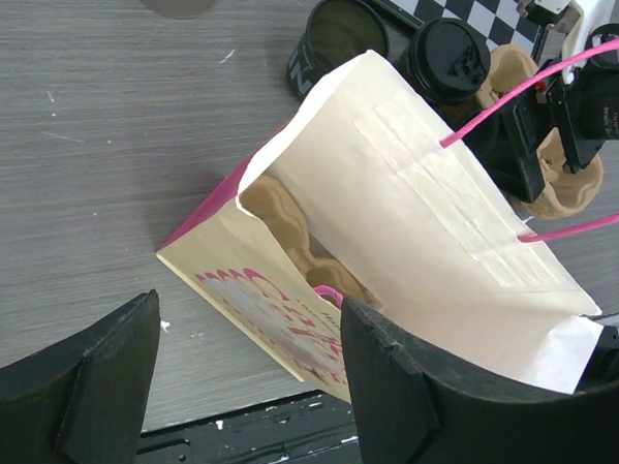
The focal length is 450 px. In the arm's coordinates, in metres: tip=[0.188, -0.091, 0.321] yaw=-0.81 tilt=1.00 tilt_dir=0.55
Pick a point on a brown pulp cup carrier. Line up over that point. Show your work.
Brown pulp cup carrier: pixel (267, 200)
Going straight down, the gripper lands at: (156, 296)
Gap right in the image ≈ 0.087 m
Gap up in the image ≈ 0.084 m
Image right, in the arm's axes = (cos(yaw), sin(yaw)) = (cos(-0.81), sin(-0.81)) = (0.689, -0.724)
Image up, in the arm's axes = (-sin(yaw), cos(yaw)) = (0.724, 0.689)
Move = gap right × image right + gap up × image up = 0.087 × (0.689, -0.724) + 0.084 × (0.724, 0.689) = (0.121, -0.005) m
New position = tip + move = (0.188, -0.091) + (0.121, -0.005) = (0.309, -0.096) m
Length of the move = √(0.121² + (-0.005)²) = 0.121 m
Lined up already (within 0.02 m)? 0.121 ≥ 0.02, so no
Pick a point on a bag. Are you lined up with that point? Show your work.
Bag: pixel (412, 219)
Going straight down, the gripper lands at: (156, 296)
Gap right in the image ≈ 0.152 m
Gap up in the image ≈ 0.053 m
Image right, in the arm's axes = (cos(yaw), sin(yaw)) = (cos(-0.81), sin(-0.81)) = (0.689, -0.724)
Image up, in the arm's axes = (-sin(yaw), cos(yaw)) = (0.724, 0.689)
Move = gap right × image right + gap up × image up = 0.152 × (0.689, -0.724) + 0.053 × (0.724, 0.689) = (0.143, -0.074) m
New position = tip + move = (0.188, -0.091) + (0.143, -0.074) = (0.331, -0.165) m
Length of the move = √(0.143² + (-0.074)²) = 0.161 m
Lined up (within 0.02 m)? 0.161 ≥ 0.02, so no
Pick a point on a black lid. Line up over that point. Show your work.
Black lid: pixel (449, 49)
Going straight down, the gripper lands at: (156, 296)
Gap right in the image ≈ 0.276 m
Gap up in the image ≈ 0.248 m
Image right, in the arm's axes = (cos(yaw), sin(yaw)) = (cos(-0.81), sin(-0.81)) = (0.689, -0.724)
Image up, in the arm's axes = (-sin(yaw), cos(yaw)) = (0.724, 0.689)
Move = gap right × image right + gap up × image up = 0.276 × (0.689, -0.724) + 0.248 × (0.724, 0.689) = (0.370, -0.029) m
New position = tip + move = (0.188, -0.091) + (0.370, -0.029) = (0.558, -0.120) m
Length of the move = √(0.370² + (-0.029)²) = 0.371 m
Lined up already (within 0.02 m)? 0.371 ≥ 0.02, so no
